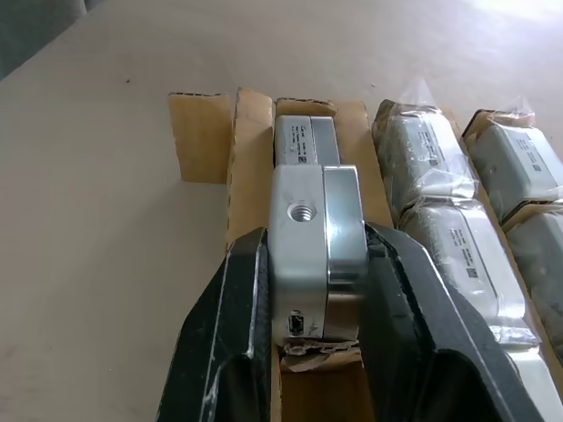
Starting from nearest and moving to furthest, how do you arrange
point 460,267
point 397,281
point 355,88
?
point 397,281 → point 460,267 → point 355,88

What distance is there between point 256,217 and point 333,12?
0.242m

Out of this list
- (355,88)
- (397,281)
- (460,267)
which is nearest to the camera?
(397,281)

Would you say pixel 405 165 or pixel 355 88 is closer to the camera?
pixel 405 165

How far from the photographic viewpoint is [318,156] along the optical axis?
130 millimetres

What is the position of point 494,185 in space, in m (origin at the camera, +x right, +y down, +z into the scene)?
(0.086, -0.010, 0.145)

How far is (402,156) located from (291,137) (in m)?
0.043

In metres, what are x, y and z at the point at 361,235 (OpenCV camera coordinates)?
(0.019, 0.006, 0.084)

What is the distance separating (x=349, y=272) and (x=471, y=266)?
0.178ft

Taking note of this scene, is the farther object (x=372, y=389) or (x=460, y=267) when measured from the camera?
(x=460, y=267)

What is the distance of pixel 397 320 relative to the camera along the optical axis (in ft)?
0.201

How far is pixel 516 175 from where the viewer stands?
0.137 m

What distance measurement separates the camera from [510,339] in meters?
0.099

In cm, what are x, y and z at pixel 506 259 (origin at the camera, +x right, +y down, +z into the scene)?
(7.1, 1.5, 11.2)

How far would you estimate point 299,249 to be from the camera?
0.081m

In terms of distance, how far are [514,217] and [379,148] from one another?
0.189 ft

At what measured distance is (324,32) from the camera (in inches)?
10.94

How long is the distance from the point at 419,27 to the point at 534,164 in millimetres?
210

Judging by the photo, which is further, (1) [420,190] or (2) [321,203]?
(1) [420,190]

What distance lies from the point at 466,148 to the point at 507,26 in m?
0.233

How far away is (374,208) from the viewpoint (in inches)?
5.30

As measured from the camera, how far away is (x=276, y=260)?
0.261 ft

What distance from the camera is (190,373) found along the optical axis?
57 mm
